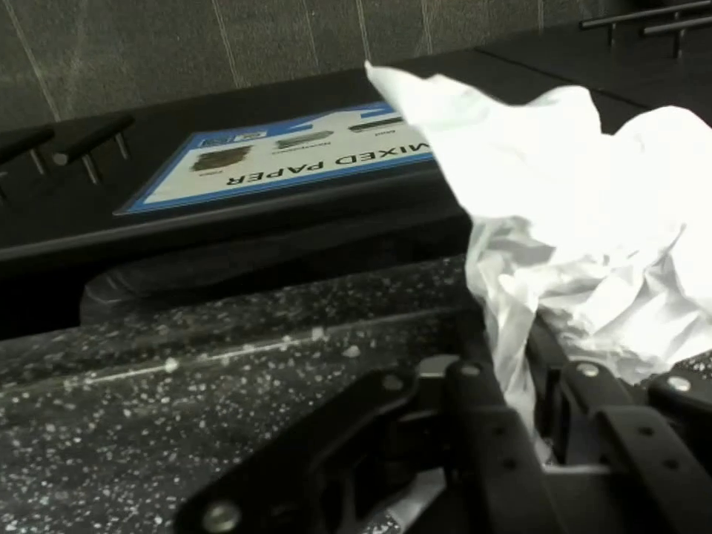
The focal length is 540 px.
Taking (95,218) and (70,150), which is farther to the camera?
(70,150)

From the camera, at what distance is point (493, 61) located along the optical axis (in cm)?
69.2

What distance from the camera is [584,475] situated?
92mm

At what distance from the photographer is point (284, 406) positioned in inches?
6.98

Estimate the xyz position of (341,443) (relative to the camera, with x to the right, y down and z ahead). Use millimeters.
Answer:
(-3, 32, 100)

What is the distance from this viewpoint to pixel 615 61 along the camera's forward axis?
53.4cm

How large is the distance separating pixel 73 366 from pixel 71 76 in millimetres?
934

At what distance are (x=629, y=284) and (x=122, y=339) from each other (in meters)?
0.155

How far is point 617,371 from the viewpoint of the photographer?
142 millimetres

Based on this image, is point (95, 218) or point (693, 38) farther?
point (693, 38)

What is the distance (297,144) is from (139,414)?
31.2 cm

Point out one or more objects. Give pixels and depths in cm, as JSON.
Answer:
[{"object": "flat blue-and-white sign", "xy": [281, 163], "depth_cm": 40.7}, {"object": "crumpled white paper", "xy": [634, 236], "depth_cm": 13.7}]

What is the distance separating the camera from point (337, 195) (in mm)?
336

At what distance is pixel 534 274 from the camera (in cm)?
14.1

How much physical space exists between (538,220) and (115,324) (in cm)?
14.3

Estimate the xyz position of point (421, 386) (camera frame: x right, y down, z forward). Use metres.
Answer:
(0.015, 0.028, 0.125)

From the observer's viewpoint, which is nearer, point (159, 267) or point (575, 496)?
point (575, 496)

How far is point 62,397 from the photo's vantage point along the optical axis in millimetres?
172
